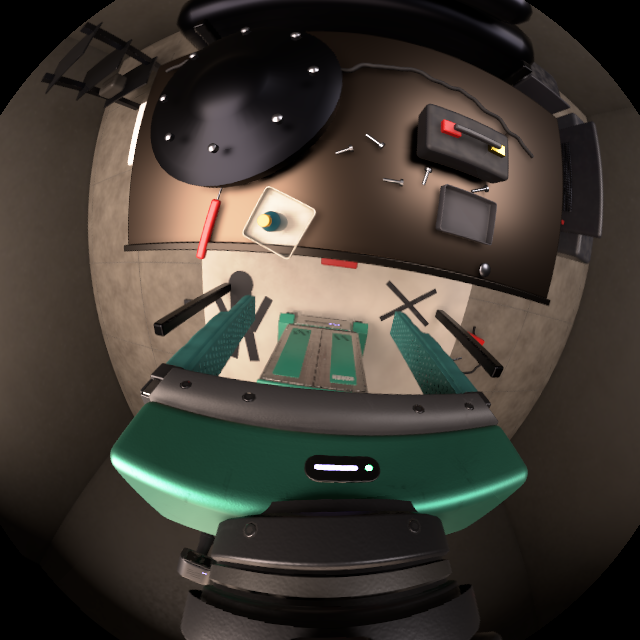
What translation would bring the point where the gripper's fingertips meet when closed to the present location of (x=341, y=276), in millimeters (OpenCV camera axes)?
(126, -260, 1159)

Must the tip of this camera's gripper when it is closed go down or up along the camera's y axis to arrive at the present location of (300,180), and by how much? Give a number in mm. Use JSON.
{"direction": "up", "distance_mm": 359}

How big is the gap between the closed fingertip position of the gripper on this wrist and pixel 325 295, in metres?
1.221

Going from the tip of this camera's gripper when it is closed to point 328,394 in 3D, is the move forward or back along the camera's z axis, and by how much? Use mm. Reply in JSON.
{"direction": "back", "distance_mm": 132}

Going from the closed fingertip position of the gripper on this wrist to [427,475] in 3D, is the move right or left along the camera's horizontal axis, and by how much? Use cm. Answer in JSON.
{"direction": "right", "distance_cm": 2.4}

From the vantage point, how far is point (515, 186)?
0.442 metres

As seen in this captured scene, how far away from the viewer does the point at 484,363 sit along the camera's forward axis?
820mm

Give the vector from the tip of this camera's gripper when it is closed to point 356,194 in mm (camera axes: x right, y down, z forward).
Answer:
(89, -318, 315)

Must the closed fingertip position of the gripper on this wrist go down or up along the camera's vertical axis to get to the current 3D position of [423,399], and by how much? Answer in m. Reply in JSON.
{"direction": "down", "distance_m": 0.034}

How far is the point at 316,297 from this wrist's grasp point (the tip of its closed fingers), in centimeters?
122.9

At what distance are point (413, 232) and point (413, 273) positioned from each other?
2.770 feet

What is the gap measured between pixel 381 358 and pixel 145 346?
209.3 cm

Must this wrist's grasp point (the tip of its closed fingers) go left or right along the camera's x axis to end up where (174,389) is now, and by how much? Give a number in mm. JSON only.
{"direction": "left", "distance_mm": 55}

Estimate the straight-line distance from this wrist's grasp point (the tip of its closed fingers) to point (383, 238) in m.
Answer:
0.442

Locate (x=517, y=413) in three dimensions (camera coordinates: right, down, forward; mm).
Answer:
(2213, 1048, 1734)

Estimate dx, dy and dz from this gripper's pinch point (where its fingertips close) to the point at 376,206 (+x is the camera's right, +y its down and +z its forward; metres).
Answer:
(0.142, -0.289, 0.322)

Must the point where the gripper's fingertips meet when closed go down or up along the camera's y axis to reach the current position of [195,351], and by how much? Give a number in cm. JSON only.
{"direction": "down", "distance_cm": 2.1}

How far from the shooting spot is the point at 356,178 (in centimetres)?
50.7

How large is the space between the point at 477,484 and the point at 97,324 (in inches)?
117.01

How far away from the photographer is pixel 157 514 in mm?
1277
